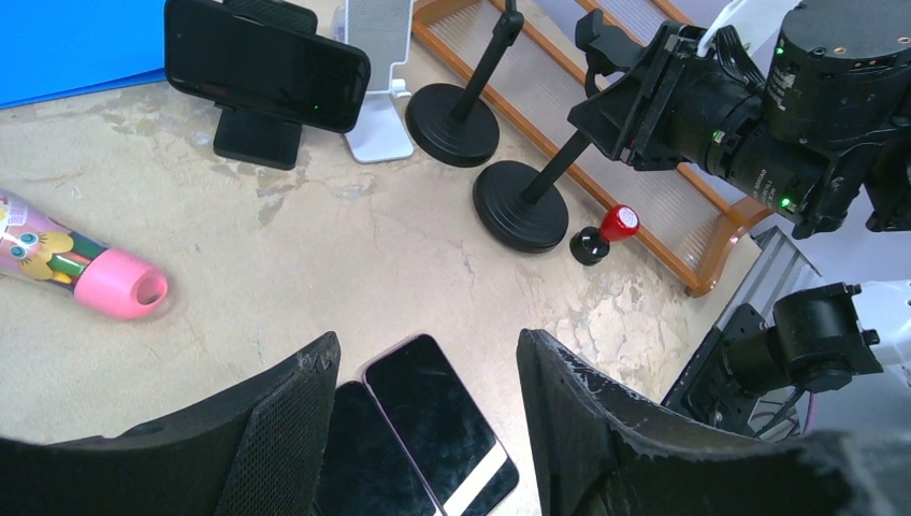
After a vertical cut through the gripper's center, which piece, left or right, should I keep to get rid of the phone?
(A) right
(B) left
A
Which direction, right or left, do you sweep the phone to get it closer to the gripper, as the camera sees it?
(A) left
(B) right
B
